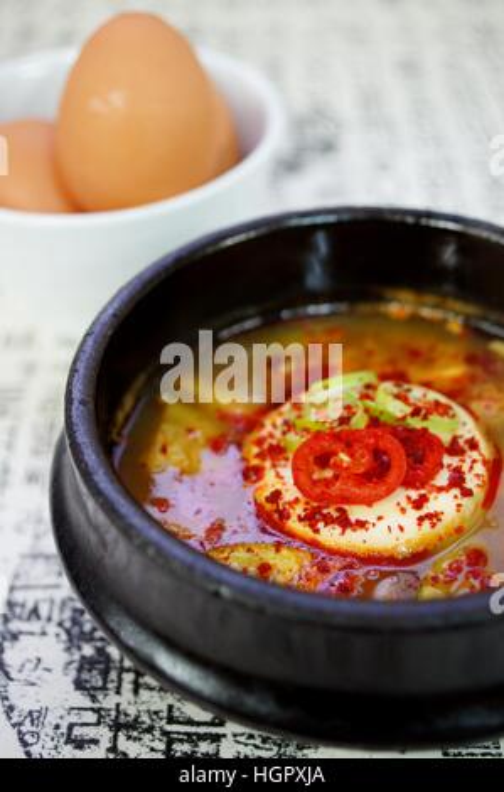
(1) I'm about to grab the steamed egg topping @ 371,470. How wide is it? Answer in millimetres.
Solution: Maybe 52 millimetres.
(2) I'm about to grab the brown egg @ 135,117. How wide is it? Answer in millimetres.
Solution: Maybe 39 millimetres.
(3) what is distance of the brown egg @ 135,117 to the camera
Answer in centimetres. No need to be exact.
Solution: It's roughly 42 centimetres from the lens.
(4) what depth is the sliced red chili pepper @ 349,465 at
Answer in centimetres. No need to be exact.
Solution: The depth is 36 centimetres.
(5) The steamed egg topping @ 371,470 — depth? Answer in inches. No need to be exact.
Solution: I'd say 14 inches.
